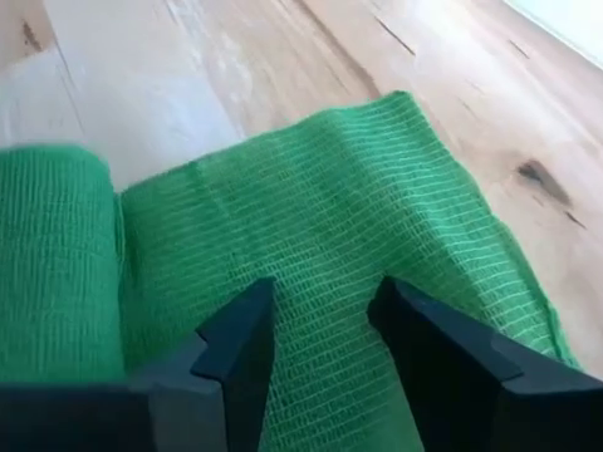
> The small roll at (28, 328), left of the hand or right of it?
Left for the small roll at (28, 328).
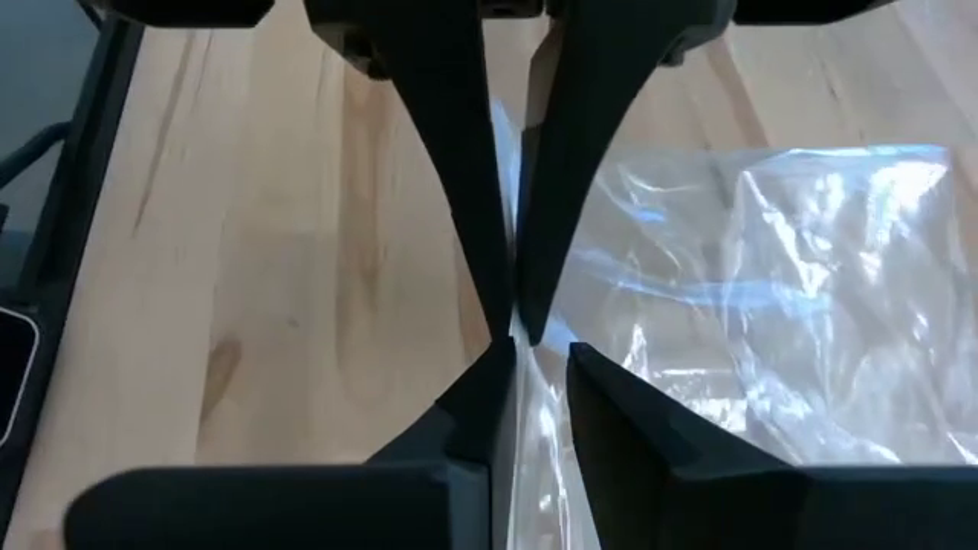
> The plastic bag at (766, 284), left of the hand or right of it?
Right for the plastic bag at (766, 284).
